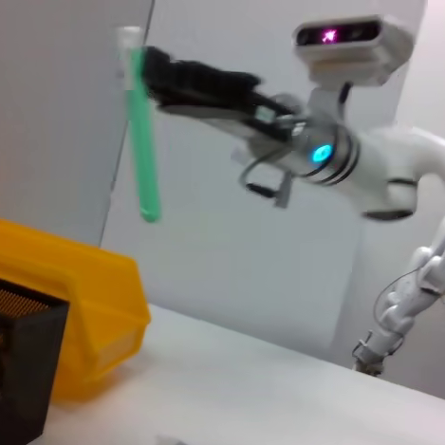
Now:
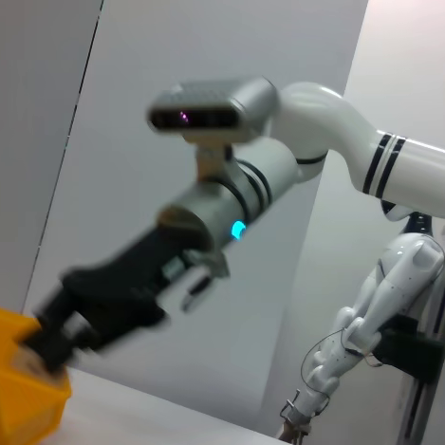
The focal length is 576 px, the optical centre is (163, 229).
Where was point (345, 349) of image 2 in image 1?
[421, 289]
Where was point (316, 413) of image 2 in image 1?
[389, 352]
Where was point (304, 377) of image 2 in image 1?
[377, 316]
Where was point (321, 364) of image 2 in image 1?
[395, 304]
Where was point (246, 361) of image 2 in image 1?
[317, 295]
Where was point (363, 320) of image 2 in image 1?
[441, 258]
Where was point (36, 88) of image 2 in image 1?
[105, 30]
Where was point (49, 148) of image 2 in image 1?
[119, 90]
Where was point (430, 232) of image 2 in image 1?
out of view
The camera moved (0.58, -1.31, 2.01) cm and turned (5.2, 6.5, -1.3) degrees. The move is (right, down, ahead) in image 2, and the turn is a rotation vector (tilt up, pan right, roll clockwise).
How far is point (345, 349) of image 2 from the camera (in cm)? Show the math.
Match in image 1: (421, 289)
Lens distortion: small
Without the rotation = (421, 289) rotated by (-5.2, -6.5, 1.3) degrees = (347, 344)
Disparity in y = 344 - 349 = -5 px, too small to triangulate
Estimated depth: about 190.1 cm
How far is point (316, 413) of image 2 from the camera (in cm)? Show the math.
Match in image 1: (389, 352)
Lens distortion: small
Without the rotation = (389, 352) rotated by (-5.2, -6.5, 1.3) degrees = (318, 407)
Disparity in y = 407 - 413 = -6 px, too small to triangulate
Estimated depth: about 202.7 cm
